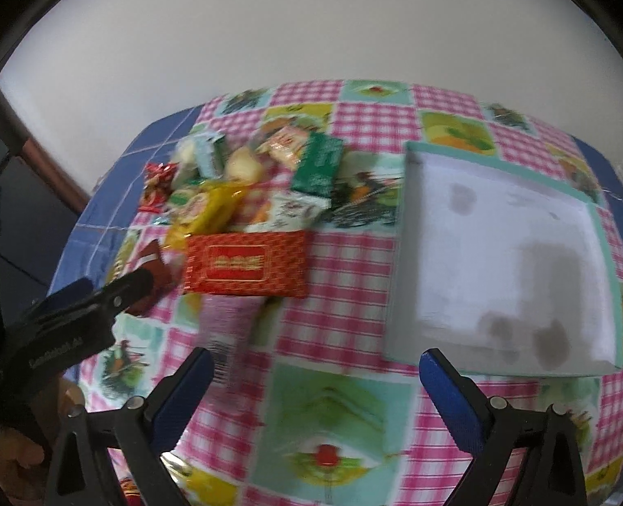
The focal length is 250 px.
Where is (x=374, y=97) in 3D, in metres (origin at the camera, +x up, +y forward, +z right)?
(0.260, 0.351, 0.102)

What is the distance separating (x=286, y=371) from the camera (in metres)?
0.19

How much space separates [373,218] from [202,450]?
0.917 ft

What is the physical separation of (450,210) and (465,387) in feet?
0.69

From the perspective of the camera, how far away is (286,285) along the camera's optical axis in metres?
0.21

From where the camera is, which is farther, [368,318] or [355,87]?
[355,87]

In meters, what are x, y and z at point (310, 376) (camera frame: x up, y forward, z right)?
(-0.097, 0.182, -0.001)

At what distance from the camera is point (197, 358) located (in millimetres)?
90

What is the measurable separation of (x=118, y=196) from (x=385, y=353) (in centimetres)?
54.1

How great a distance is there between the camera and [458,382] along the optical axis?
0.07 m

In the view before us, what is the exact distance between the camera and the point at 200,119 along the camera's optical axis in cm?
43.6

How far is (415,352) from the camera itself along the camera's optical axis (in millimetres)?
175

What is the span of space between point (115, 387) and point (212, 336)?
7.22 inches

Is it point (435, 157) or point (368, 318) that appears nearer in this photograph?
point (368, 318)

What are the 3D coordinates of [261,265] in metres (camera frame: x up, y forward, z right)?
(-0.011, 0.215, -0.043)

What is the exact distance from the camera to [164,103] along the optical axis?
508mm

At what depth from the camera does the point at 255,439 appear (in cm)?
16.0

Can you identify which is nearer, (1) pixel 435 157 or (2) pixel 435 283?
(2) pixel 435 283

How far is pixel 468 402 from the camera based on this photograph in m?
0.06

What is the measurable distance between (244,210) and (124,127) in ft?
2.34

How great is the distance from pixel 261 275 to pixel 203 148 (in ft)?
0.65

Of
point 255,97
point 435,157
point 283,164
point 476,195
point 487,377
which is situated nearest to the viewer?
point 487,377

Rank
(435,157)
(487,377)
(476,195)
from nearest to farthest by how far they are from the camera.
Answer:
(487,377)
(476,195)
(435,157)
